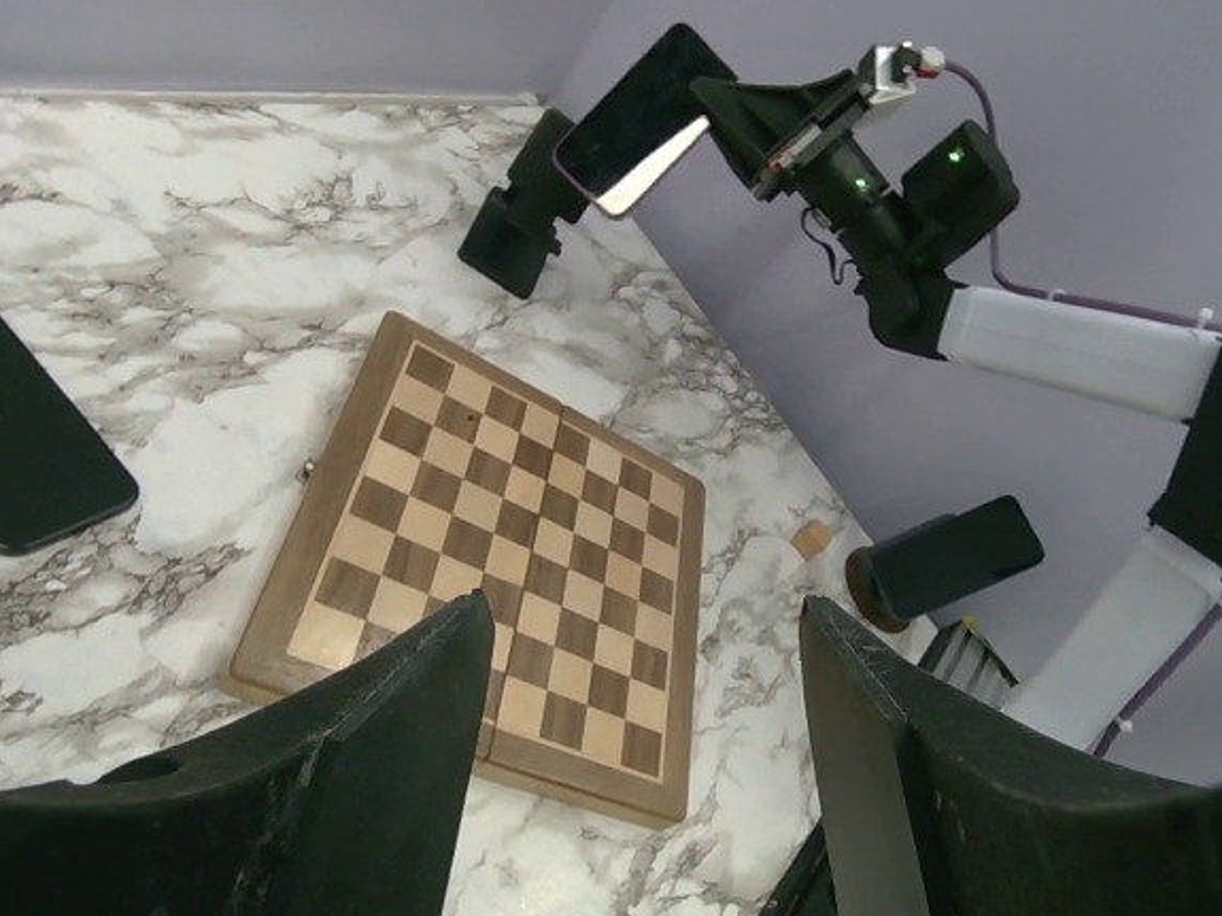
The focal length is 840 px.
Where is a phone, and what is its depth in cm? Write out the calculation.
Location: (647, 120)
Edge pixels: (579, 191), (713, 53)
Span in pixels = √((713 − 579)² + (191 − 53)²) = 192 px
Physical span ≈ 14.2 cm
Depth = focal length × physical span / span in pixels = 840 × 14.2 / 192 = 62.1 cm
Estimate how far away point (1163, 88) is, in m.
0.65
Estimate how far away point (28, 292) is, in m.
0.46
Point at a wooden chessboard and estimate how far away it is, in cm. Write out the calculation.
Location: (457, 481)
Edge pixels: (304, 498), (693, 667)
Span in pixels = √((693 − 304)² + (667 − 498)²) = 424 px
Physical span ≈ 28.4 cm
Depth = focal length × physical span / span in pixels = 840 × 28.4 / 424 = 56.3 cm
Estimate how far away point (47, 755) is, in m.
0.37
